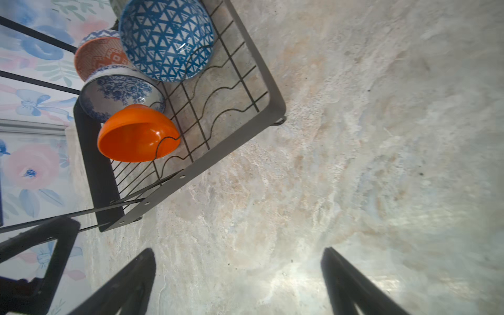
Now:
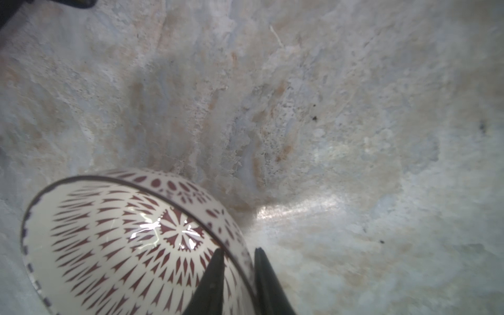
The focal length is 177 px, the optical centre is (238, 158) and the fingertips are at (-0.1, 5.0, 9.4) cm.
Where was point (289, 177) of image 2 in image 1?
[406, 212]
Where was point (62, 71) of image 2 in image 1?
[258, 151]
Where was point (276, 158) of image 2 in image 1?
[394, 198]
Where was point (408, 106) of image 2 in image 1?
[497, 167]
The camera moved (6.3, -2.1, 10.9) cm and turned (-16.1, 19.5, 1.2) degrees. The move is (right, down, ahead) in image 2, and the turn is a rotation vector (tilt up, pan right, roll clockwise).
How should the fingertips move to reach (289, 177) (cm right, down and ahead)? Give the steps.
Same point in image 1: (406, 212)
Lens distortion: small
With the camera's turn undone = (406, 212) rotated by (16.1, -19.5, -1.2) degrees = (314, 153)
Disparity in x = 314 − 289 = 25 px
Pixels from centre = 314 − 238 = 76 px
Depth = (focal length × move right − pixels from centre × move ahead) / disparity = (177 × 6.3 − 76 × 10.9) / 25 = (1115.1 − 828.4) / 25 = 286.7 / 25 = 11.5 cm
Right of the camera = (x − centre x) × depth / focal length = (289 − 238) × 11.5 / 177 = 3.3 cm
Down from the camera = (y − centre y) × depth / focal length = (177 − 158) × 11.5 / 177 = 1.2 cm
From the fingertips = (right, down, depth) − fingertips = (3.3, 1.2, 11.5) − (-0.1, 5.0, 9.4) = (3.4, -3.8, 2.1) cm
Would closing now pinch that exact spot? no
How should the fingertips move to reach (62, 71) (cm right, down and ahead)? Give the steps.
Same point in image 1: (258, 151)
Lens distortion: small
With the camera's turn undone = (258, 151) rotated by (16.1, -19.5, -1.2) degrees = (195, 98)
Disparity in x = 195 − 62 = 133 px
Pixels from centre = 195 − 238 = -43 px
Depth = (focal length × move right − pixels from centre × move ahead) / disparity = (177 × 6.3 − (-43) × 10.9) / 133 = (1115.1 − (-468.7)) / 133 = 1583.8 / 133 = 11.9 cm
Right of the camera ≈ -11.8 cm
Down from the camera ≈ -5.5 cm
From the fingertips = (right, down, depth) − fingertips = (-11.8, -5.5, 11.9) − (-0.1, 5.0, 9.4) = (-11.7, -10.5, 2.5) cm
Would closing now pinch that exact spot? no
